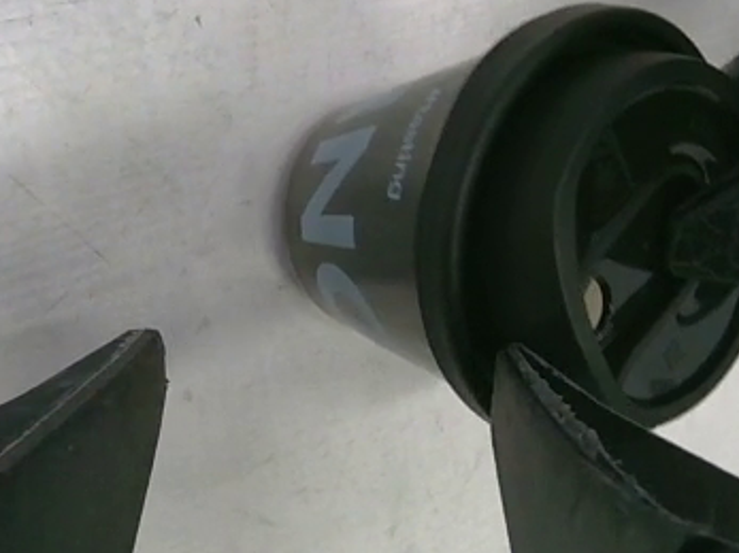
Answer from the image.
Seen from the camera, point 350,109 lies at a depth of 9.0 in.
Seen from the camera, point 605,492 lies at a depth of 3.2 in.
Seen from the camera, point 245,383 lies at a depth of 9.2 in.
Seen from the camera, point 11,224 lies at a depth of 7.8 in.
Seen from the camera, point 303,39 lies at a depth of 9.1 in.
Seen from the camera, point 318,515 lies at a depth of 9.9 in.
